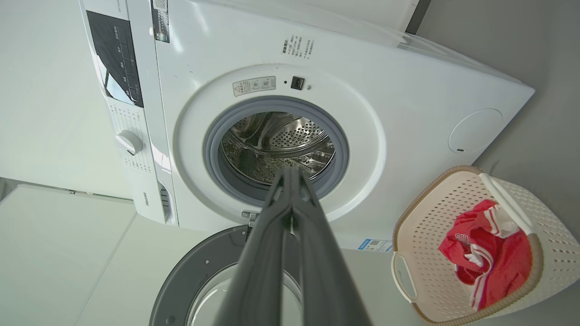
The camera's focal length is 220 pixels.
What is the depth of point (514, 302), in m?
0.30
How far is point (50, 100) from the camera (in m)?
1.00
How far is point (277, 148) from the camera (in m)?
0.99
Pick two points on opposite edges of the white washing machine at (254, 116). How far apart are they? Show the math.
True span ≈ 82.1 cm
Opposite edges: (106, 99), (487, 144)
Span in the image = sqrt((487 - 106)^2 + (144 - 99)^2) = 384 px
